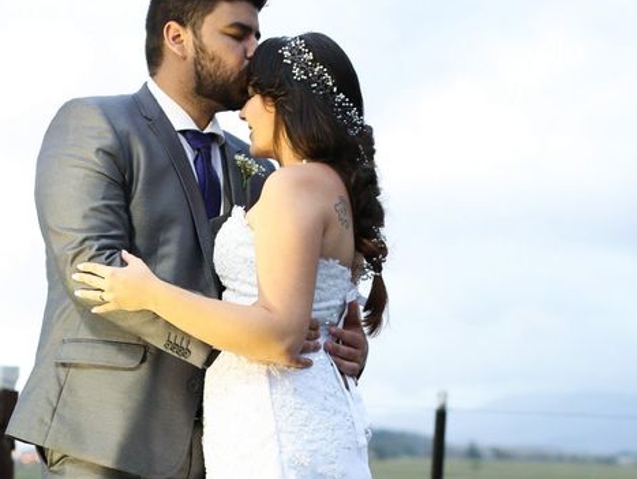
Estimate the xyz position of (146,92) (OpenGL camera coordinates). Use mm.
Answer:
(-449, 385, -3871)

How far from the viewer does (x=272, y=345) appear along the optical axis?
10.8 feet

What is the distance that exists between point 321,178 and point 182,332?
1.58ft

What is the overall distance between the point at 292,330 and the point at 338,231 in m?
0.28

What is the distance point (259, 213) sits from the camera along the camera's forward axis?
3362mm

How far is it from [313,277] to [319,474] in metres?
0.46

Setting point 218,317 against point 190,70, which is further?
point 190,70

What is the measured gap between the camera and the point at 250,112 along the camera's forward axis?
3.59 metres

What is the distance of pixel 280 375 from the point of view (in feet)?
11.3

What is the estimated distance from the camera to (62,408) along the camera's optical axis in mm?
3593

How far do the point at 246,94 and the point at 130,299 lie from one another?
0.74m

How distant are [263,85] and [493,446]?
723 centimetres

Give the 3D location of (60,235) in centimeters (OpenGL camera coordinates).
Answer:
(-62, 1, -355)

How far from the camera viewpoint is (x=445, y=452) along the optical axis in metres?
8.29

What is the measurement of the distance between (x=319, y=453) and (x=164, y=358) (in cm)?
47

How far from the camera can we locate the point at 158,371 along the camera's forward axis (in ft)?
11.7

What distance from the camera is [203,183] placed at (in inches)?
151

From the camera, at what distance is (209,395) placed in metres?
3.53

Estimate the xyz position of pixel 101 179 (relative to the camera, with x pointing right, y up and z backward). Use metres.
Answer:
(-0.52, 0.14, -3.58)
